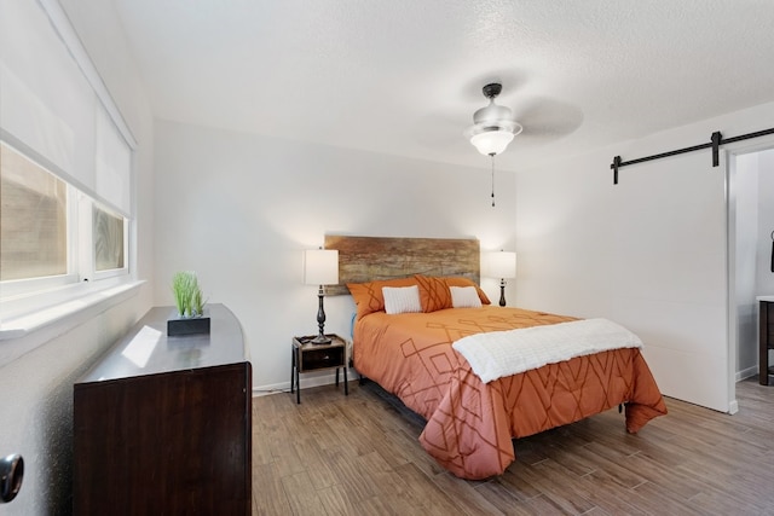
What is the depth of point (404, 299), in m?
3.49
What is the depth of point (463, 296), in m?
3.82
